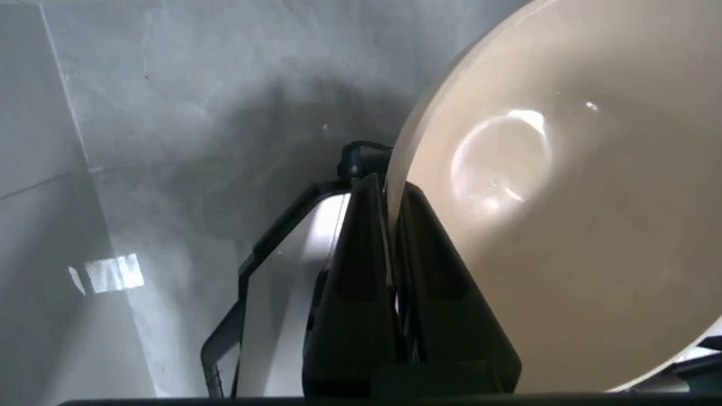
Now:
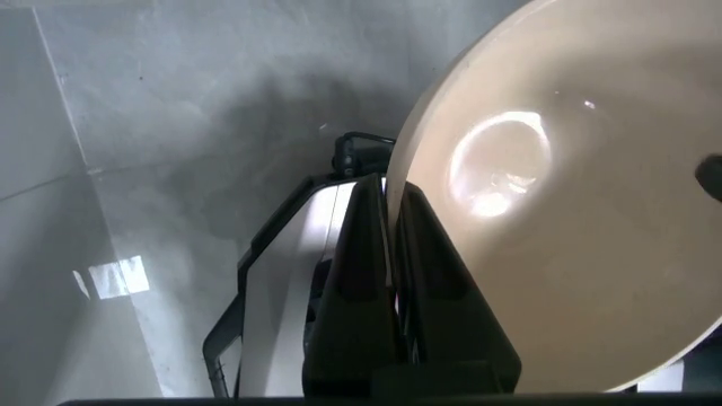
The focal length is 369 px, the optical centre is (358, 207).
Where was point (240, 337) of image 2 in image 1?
[239, 343]
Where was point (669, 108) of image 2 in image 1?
[701, 140]
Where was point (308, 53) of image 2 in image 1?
[316, 57]
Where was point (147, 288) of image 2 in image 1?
[144, 288]
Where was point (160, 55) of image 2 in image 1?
[166, 55]
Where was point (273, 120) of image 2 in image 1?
[278, 123]
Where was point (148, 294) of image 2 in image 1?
[145, 295]
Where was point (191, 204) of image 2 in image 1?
[192, 205]
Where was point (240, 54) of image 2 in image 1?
[247, 56]
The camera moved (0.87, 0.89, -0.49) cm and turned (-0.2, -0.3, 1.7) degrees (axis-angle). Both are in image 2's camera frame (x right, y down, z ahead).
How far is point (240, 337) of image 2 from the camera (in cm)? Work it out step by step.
Same point in image 1: (239, 343)
Lens distortion: small
Corrected for the turn = (239, 343) rotated by (0.2, 0.3, -1.7) degrees = (245, 345)
Disparity in y = 345 - 337 = 8 px, too small to triangulate
Depth by eye ≈ 52.4 cm
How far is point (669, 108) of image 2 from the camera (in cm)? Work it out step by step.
Same point in image 1: (701, 140)
Lens distortion: small
Corrected for the turn = (701, 140) rotated by (0.2, 0.3, -1.7) degrees = (703, 128)
Disparity in x = 703 - 669 = 34 px
Pixels from centre = 703 - 358 = 345 px
Depth = (focal length * move right - pixels from centre * move ahead) / disparity = (369 * 0.87 - 345 * (-0.49)) / 34 = (321.03 - (-169.05)) / 34 = 490.08 / 34 = 14.4 cm
